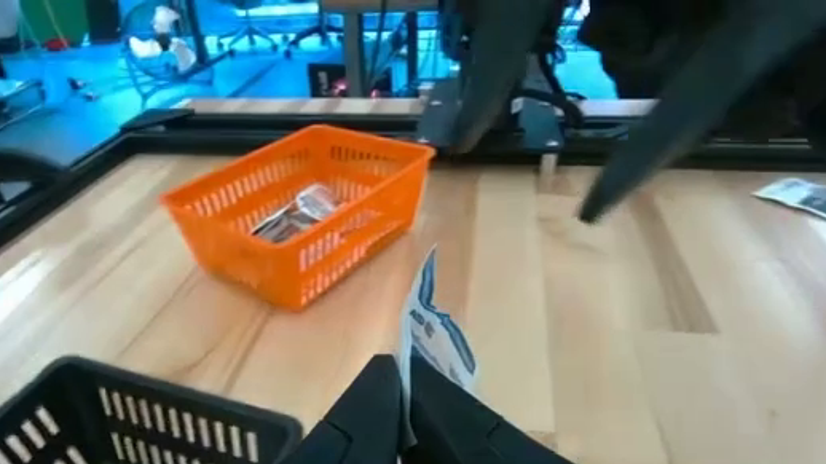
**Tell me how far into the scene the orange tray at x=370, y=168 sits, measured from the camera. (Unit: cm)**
40.1

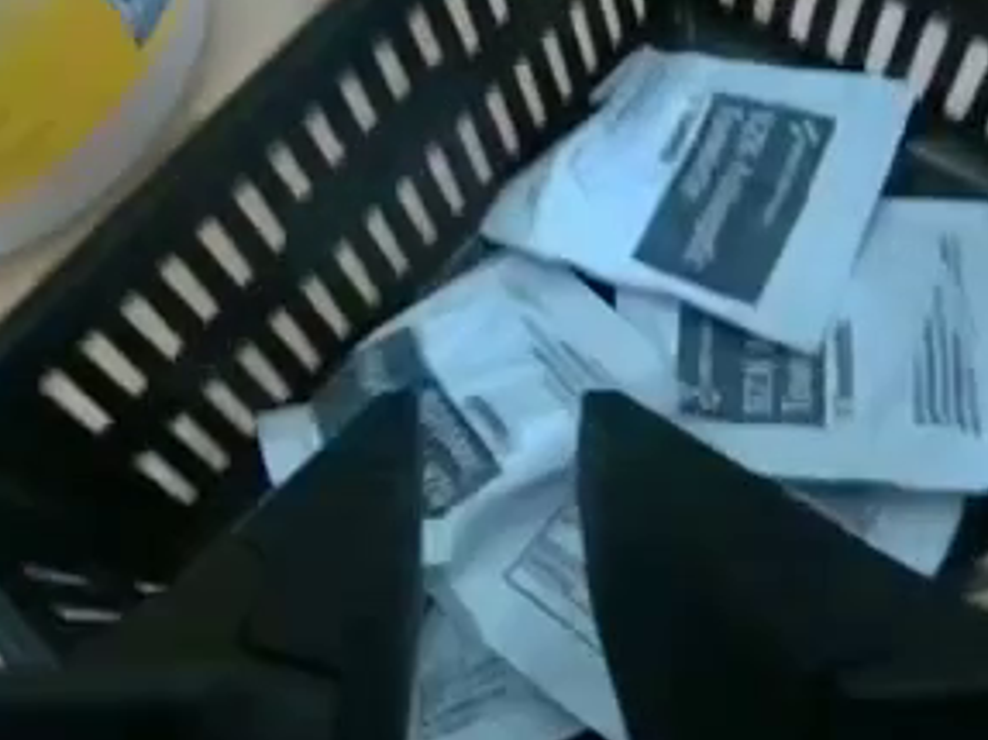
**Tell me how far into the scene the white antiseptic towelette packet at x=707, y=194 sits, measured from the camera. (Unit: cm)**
17.3

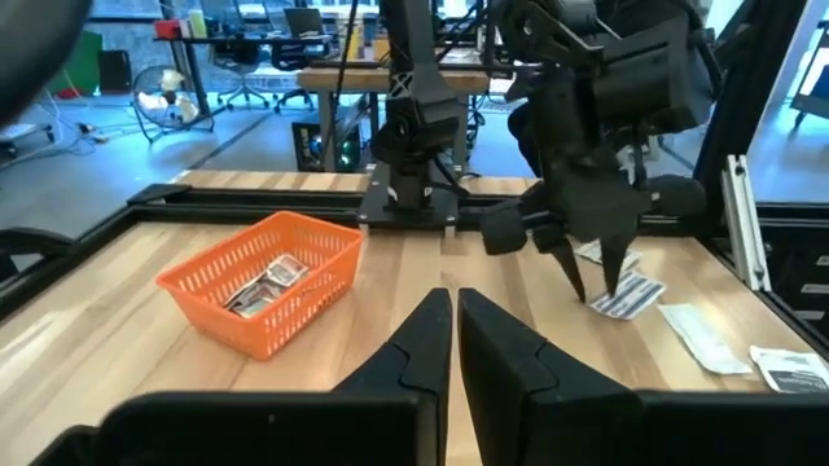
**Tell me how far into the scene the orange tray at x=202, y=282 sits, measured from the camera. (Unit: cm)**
39.0

